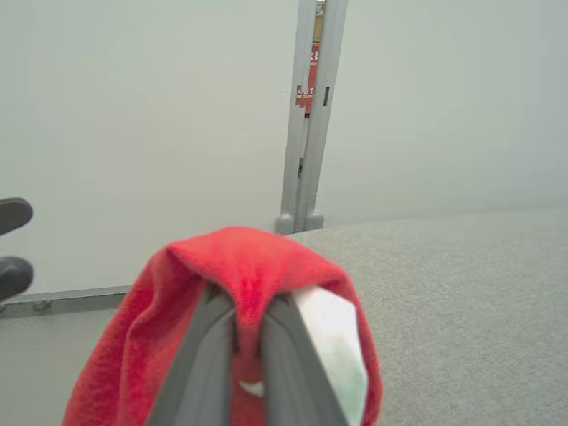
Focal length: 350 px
closer to camera: pixel (357,155) or pixel (67,59)?
[A] pixel (357,155)
[B] pixel (67,59)
B

How far from pixel (528,16) is pixel (493,51)?
[A] 87 mm
[B] 165 mm
A

From where this photo was taken, how far away is pixel (528,16)?
[A] 714 mm
[B] 1774 mm
[C] 1126 mm
A

What's the distance to pixel (125,219) from the camera position?
[A] 146 mm
[B] 668 mm
[C] 402 mm
[D] 242 mm
B

Give me the depth of pixel (376,54).
[A] 403 mm
[B] 669 mm
B

Pixel (125,219) is how far from pixel (376,54)?
[A] 568 mm
[B] 1238 mm
[C] 260 mm
[D] 2697 mm
A

Tell me if pixel (532,123) is beyond 400 mm from the camera.
[A] Yes
[B] No
A

What's the range from the camera to pixel (493,51)?
[A] 729 mm
[B] 363 mm
[C] 514 mm
[D] 256 mm
A

